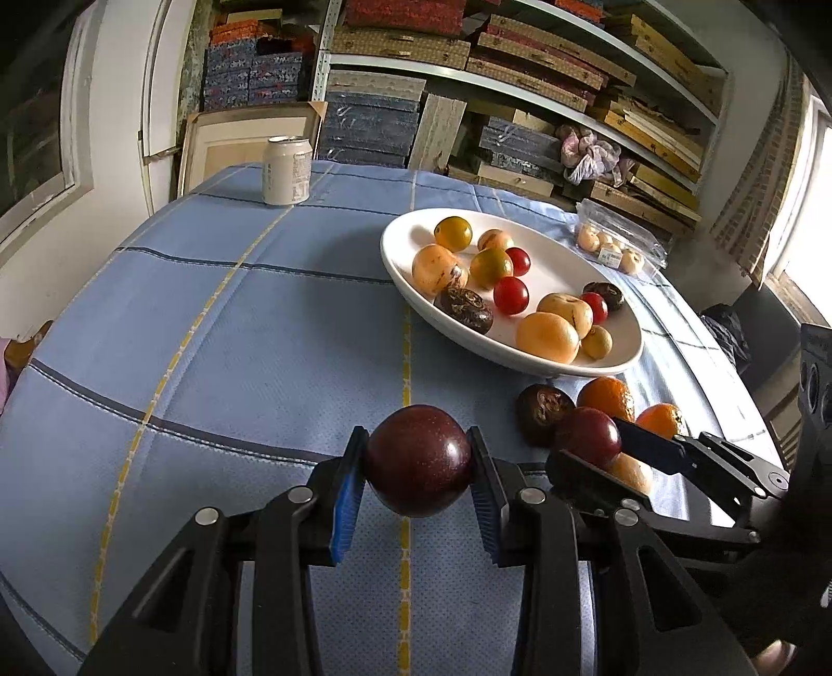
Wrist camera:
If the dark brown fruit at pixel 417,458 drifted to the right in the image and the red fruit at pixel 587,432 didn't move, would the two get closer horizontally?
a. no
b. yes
b. yes

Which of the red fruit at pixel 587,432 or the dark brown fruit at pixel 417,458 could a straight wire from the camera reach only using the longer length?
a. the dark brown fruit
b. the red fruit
b. the red fruit

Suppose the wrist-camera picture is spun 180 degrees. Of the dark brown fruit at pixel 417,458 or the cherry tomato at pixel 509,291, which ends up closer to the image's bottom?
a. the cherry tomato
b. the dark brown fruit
a. the cherry tomato

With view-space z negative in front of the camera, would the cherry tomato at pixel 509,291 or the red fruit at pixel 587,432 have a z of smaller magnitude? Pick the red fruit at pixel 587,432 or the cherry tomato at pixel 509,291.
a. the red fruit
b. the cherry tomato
a. the red fruit

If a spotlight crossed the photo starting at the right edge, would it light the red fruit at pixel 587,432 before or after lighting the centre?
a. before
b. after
a. before

